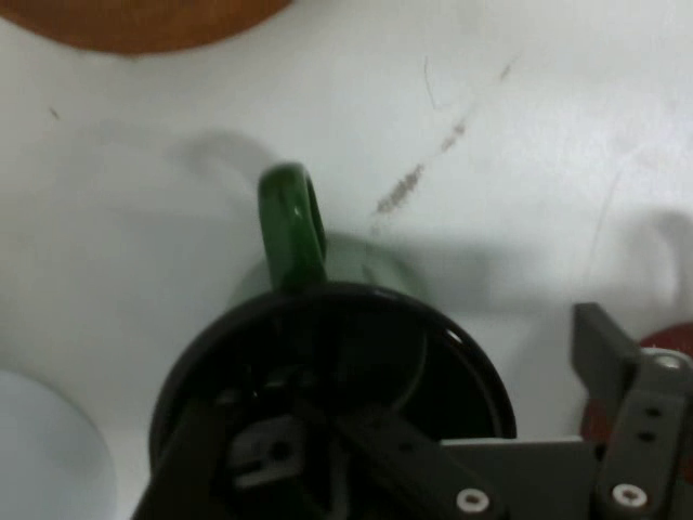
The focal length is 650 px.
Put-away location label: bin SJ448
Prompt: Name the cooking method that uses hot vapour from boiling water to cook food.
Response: Steaming

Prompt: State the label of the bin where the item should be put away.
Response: Bin SJ448

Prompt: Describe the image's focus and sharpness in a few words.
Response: Soft and slightly blurry

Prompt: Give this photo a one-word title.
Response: Mug

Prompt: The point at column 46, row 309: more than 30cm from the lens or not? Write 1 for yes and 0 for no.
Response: 0

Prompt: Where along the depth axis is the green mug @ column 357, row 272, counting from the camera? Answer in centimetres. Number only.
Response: 23.0

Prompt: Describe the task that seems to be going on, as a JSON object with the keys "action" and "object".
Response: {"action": "reaching for or grasping", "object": "green mug"}

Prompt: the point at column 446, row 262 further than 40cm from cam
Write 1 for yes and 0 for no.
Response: 0

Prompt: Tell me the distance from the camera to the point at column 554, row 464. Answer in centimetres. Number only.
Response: 10.8

